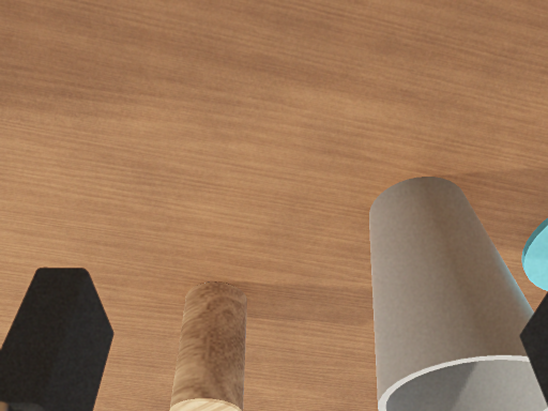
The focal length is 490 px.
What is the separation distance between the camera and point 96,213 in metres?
0.258

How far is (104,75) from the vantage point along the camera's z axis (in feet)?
0.656

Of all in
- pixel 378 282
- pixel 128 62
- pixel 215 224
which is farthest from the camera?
pixel 215 224

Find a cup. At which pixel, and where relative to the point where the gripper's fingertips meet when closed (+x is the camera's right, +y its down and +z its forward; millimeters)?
(444, 306), offset (53, 15, 72)

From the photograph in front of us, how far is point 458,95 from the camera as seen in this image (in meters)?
0.208

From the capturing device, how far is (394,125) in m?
0.219

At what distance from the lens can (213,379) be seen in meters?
0.257

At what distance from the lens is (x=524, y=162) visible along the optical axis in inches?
9.23

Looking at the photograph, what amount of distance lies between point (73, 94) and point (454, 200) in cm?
17.6

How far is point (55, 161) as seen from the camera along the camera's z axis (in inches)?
9.14

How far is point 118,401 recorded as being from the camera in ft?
1.400

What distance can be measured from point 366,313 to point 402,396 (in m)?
0.115

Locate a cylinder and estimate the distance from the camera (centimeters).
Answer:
(211,350), 26.8 centimeters

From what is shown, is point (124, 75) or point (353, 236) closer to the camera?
point (124, 75)

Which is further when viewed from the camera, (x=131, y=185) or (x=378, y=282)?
(x=131, y=185)

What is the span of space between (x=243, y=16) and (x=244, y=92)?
0.108ft

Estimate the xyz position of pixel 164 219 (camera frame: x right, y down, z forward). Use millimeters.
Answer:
(-59, 8, 262)

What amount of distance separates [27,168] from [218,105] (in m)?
0.101

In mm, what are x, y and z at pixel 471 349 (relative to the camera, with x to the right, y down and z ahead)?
(67, 49, 165)
